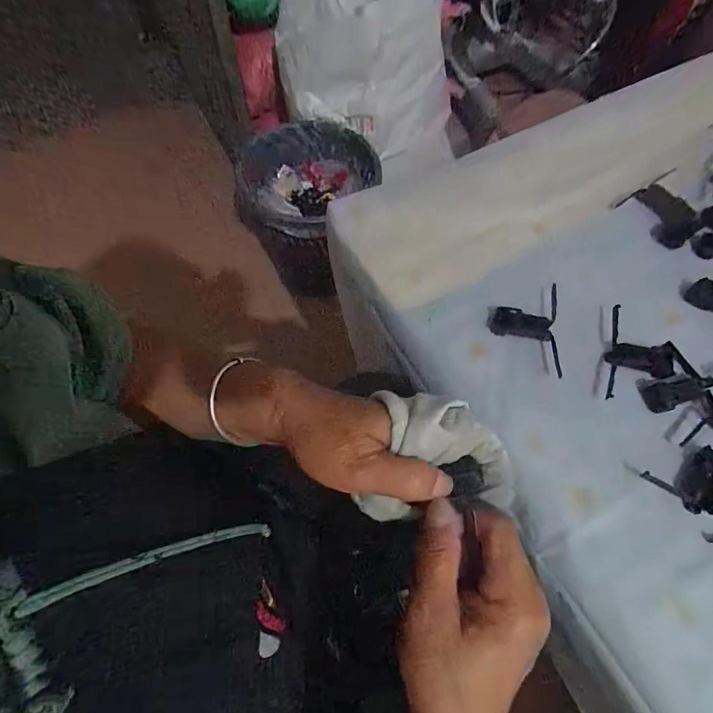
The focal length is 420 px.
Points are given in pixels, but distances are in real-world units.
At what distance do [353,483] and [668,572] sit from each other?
22.0cm

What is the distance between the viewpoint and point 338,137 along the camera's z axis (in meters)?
0.917

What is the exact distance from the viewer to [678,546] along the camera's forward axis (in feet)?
0.853

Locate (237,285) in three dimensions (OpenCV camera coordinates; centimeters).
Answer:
(-29.0, -16.6, 107.9)

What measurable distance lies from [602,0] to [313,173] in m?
0.889

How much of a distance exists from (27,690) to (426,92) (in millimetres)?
1015

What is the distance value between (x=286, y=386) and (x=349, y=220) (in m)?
0.207

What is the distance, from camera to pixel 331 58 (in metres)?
0.839

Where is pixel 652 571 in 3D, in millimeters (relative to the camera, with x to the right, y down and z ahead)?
(193, 141, 254)

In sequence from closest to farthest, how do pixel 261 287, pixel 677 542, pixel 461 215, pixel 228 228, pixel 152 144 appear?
1. pixel 677 542
2. pixel 461 215
3. pixel 152 144
4. pixel 228 228
5. pixel 261 287

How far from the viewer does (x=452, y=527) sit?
212 mm

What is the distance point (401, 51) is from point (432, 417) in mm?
858

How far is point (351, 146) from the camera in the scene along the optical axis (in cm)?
92.1

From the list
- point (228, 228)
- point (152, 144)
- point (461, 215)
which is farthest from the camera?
point (228, 228)

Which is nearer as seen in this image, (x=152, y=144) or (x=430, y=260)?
(x=430, y=260)

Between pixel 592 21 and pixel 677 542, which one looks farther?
pixel 592 21

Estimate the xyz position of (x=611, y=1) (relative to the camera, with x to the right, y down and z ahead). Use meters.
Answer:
(0.641, -0.876, 1.124)

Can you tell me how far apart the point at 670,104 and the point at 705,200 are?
131mm

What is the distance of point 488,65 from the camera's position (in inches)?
49.87

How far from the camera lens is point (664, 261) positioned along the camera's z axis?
38.1 cm

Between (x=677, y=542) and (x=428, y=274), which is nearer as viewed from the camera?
(x=677, y=542)

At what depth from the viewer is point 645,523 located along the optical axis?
0.267 m

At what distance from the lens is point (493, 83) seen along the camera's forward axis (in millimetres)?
1311
